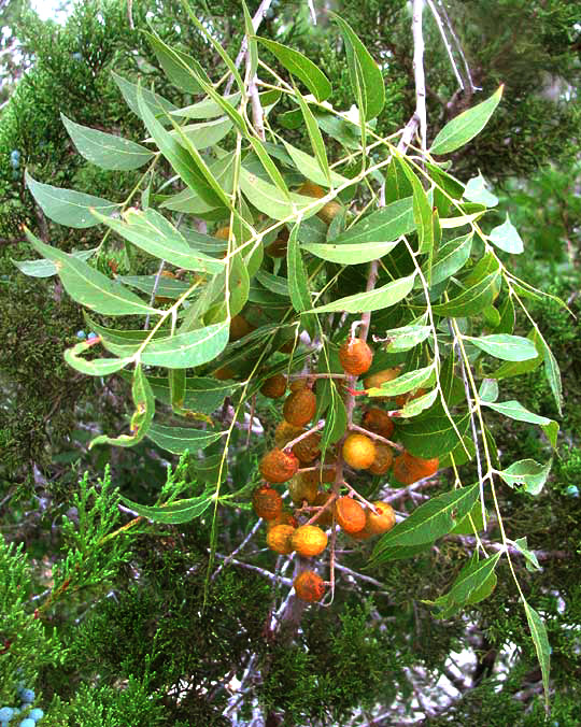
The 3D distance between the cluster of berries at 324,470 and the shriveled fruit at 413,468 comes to forty-two millimetres.
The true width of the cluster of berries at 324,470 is seventy-four millimetres.
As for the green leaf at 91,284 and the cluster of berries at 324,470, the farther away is the cluster of berries.
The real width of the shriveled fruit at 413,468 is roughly twelve millimetres.
